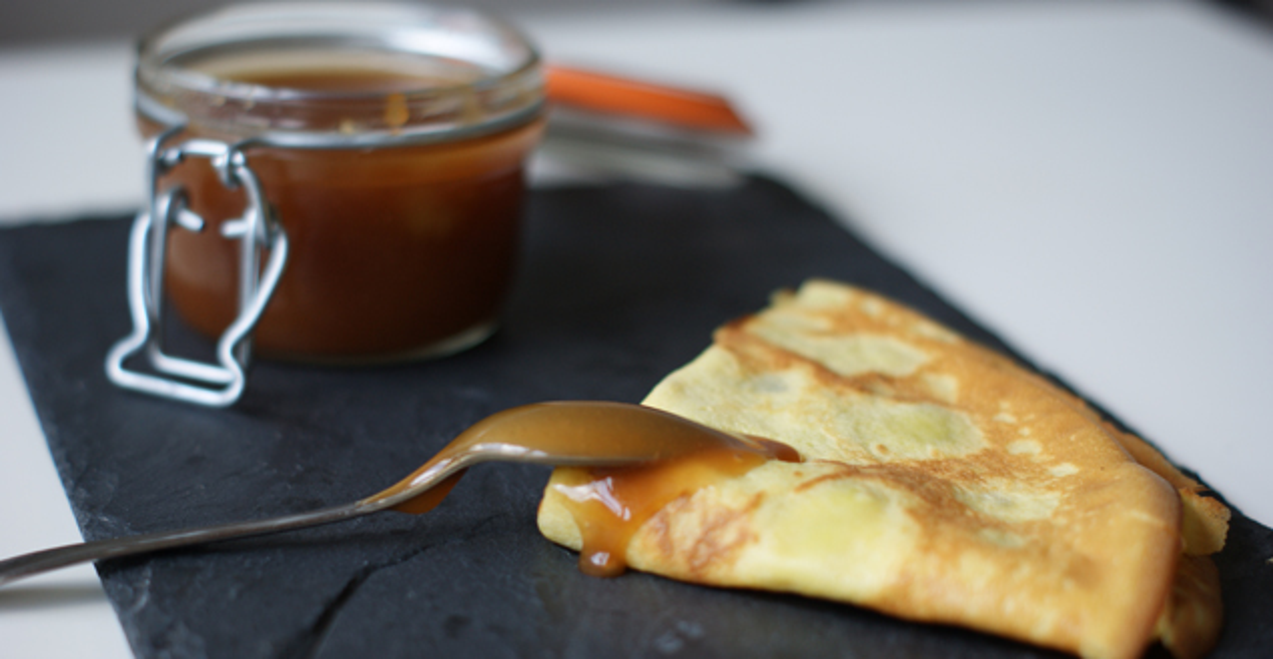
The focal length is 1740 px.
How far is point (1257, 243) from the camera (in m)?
0.421
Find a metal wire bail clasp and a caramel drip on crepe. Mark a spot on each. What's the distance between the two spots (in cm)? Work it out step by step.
Metal wire bail clasp: at (153, 269), depth ≈ 32.9 cm
Caramel drip on crepe: at (648, 495), depth ≈ 27.3 cm
Offset in the image plane ≈ 10.0 cm
Depth offset = 32.9 − 27.3 = 5.6 cm
Total distance = √(offset in the image plane² + depth offset²) = √(10.0² + 5.6²) = 11.5 cm
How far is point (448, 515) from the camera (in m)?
0.287
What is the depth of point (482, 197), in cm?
33.9
